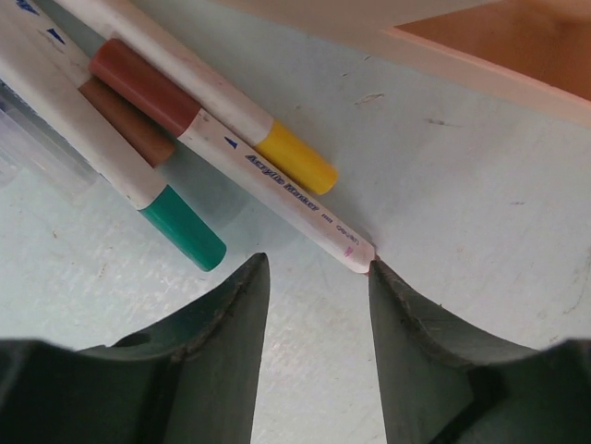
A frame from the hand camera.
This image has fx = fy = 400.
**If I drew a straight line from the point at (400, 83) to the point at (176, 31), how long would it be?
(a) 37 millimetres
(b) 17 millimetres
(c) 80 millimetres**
c

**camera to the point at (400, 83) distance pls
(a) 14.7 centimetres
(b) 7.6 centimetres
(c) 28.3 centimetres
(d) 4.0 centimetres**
a

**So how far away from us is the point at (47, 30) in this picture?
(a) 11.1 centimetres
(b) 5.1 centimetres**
a

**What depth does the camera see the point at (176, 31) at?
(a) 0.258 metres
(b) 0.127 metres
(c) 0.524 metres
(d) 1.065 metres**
b

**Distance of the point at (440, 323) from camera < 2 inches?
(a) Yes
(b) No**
b

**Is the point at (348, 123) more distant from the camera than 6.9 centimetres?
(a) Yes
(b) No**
a

